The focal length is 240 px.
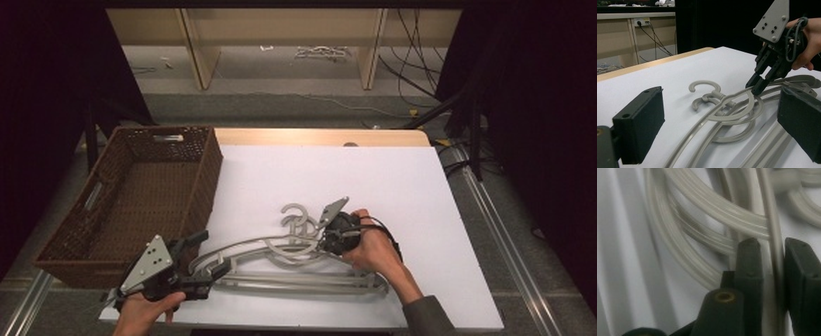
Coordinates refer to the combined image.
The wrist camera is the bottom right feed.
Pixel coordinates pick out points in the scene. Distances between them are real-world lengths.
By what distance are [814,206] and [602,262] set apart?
12.6cm

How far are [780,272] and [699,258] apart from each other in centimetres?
3.3

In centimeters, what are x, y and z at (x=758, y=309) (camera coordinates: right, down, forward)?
(1.5, 1.8, 7.4)

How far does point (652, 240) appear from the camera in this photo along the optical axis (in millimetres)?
145

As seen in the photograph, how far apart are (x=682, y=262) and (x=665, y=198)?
28 mm

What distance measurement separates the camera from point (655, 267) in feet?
0.467

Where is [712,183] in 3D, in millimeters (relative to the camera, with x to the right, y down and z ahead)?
(3, -42, 147)

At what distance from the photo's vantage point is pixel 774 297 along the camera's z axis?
0.092 metres

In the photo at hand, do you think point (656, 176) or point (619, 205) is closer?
point (656, 176)

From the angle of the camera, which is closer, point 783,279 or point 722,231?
point 783,279

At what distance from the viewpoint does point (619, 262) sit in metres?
0.144

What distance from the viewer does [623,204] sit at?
15.0 cm

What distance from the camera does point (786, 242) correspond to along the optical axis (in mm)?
93

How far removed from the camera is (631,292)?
14.1 centimetres

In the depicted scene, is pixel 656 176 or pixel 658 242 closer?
pixel 656 176

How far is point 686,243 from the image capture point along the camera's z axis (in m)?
0.102

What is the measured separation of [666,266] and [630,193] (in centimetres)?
4.9
